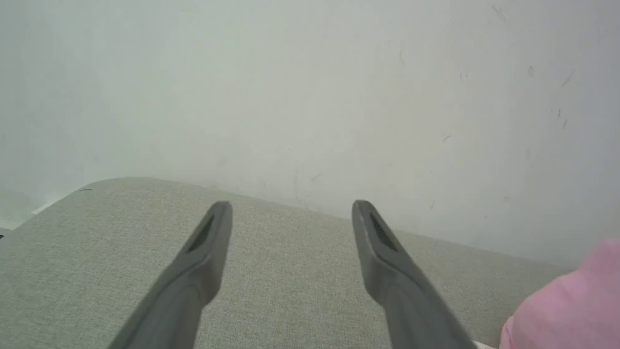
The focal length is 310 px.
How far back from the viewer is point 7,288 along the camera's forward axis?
0.787 feet

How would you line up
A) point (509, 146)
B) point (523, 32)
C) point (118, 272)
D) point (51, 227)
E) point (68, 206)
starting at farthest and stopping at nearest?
point (509, 146)
point (523, 32)
point (68, 206)
point (51, 227)
point (118, 272)

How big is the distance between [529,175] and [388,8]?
383mm

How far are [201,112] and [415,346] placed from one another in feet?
1.782

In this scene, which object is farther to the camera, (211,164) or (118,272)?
(211,164)

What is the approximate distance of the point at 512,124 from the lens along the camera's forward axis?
0.515 m

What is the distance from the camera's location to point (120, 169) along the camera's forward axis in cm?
60.0

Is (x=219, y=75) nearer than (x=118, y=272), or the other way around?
(x=118, y=272)

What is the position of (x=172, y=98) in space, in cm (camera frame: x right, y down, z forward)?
(-24.1, -13.3, 53.1)

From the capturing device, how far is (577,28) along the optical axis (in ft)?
1.466

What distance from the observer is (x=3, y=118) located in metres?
0.565

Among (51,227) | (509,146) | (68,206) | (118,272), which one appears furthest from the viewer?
(509,146)

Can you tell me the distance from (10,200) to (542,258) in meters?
1.144

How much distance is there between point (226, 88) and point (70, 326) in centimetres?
39.6

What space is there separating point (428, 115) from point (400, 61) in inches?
4.01

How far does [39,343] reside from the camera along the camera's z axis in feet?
0.669

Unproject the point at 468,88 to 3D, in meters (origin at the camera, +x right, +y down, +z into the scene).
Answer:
(0.254, -0.137, 0.495)

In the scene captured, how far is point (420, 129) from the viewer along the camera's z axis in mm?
529

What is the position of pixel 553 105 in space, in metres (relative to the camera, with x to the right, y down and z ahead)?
(0.395, -0.112, 0.498)

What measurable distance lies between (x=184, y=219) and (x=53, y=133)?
43.0 centimetres

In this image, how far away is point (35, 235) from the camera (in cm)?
30.5

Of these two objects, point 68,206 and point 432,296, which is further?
point 68,206

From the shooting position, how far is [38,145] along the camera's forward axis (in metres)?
0.588
